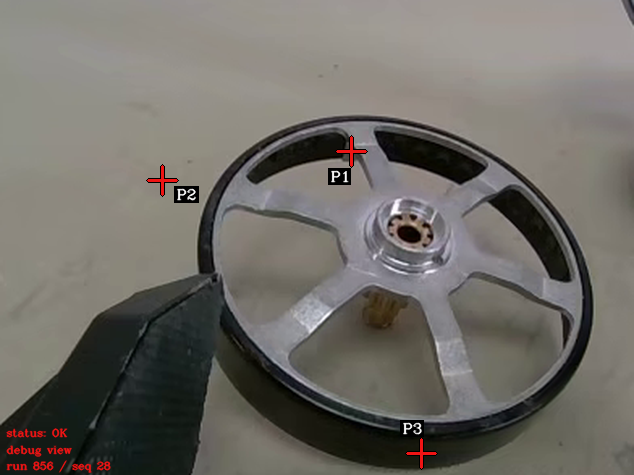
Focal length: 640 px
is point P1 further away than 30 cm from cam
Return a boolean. False
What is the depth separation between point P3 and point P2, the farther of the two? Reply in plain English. 9.0 cm farther.
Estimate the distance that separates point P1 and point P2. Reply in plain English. Somewhere around 7.4 cm.
